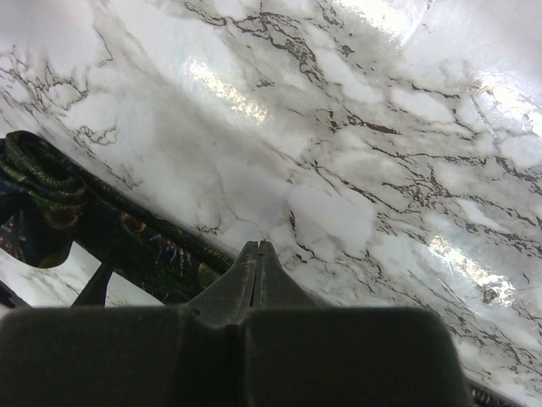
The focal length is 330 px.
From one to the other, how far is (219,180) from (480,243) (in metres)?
0.12

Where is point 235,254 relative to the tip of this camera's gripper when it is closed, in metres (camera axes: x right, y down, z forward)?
(-0.015, 0.008, 0.035)

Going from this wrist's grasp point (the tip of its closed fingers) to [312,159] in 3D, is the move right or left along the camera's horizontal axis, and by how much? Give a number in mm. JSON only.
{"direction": "right", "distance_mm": 24}

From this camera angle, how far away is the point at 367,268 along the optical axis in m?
0.16

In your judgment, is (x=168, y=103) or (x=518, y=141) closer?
(x=518, y=141)

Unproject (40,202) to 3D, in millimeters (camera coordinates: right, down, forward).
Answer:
(-130, -2, 183)

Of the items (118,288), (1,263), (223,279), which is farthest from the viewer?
(1,263)

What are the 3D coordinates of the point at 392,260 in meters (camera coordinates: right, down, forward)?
(0.054, 0.025, 0.151)

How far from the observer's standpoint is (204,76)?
0.15 m

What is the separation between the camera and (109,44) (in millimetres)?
163

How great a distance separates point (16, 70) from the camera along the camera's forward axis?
0.19 m

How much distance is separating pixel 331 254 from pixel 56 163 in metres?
0.17

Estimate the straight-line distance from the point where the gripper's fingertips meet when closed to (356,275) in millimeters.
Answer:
50

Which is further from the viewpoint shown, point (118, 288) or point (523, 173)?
point (118, 288)

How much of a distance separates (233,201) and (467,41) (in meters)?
0.12

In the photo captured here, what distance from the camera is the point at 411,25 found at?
11.5 cm

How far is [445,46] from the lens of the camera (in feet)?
0.38

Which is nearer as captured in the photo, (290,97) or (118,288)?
(290,97)

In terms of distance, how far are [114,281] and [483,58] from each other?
0.802ft

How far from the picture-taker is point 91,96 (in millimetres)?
179

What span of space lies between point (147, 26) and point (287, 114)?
7.8 cm

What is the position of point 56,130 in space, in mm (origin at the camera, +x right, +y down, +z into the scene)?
(-131, -45, 199)

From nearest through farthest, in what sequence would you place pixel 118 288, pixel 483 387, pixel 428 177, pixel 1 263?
1. pixel 428 177
2. pixel 483 387
3. pixel 118 288
4. pixel 1 263

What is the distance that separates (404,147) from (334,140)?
0.092 feet

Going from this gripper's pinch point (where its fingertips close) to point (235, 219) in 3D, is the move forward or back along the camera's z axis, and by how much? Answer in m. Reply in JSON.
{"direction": "forward", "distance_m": 0.026}

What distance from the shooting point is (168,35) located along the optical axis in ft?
0.49

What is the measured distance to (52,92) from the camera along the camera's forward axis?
0.19m
